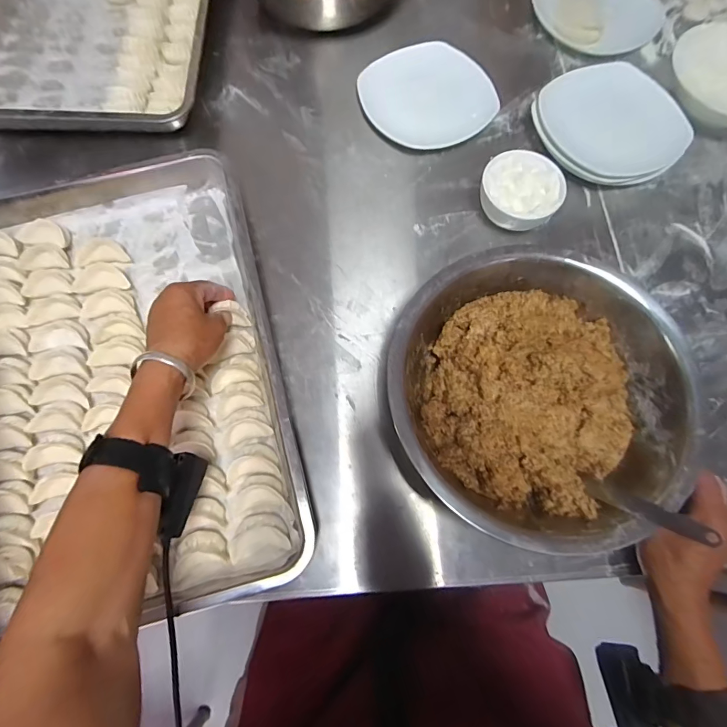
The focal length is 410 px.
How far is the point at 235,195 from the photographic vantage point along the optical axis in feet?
1.571

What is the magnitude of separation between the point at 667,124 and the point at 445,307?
0.403m

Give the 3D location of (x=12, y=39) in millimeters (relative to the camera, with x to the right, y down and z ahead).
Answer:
(-536, -496, 631)

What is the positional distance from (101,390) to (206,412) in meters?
0.121

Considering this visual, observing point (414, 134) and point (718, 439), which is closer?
point (718, 439)

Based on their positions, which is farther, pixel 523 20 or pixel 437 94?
pixel 523 20

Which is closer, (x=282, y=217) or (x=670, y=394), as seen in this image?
(x=670, y=394)

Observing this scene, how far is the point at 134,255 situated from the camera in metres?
0.513

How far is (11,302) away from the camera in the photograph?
1.567ft

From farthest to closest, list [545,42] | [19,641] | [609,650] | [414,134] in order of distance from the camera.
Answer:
1. [545,42]
2. [414,134]
3. [609,650]
4. [19,641]

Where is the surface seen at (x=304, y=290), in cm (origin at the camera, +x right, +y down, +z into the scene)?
(-7.3, -9.0, 50.8)

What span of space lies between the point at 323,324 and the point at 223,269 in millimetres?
142

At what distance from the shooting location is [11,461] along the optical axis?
417 mm

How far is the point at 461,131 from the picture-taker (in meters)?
0.567

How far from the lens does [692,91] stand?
0.578m

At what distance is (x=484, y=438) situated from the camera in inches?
15.61

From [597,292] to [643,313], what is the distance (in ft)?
0.166

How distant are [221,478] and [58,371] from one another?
0.227 meters

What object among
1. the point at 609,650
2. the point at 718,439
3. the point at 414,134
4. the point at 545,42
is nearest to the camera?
the point at 609,650

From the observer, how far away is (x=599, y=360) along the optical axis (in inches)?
14.94

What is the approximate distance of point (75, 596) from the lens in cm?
23.9

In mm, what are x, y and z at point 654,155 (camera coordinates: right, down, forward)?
(384, -274, 545)

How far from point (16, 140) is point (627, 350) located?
0.820 m
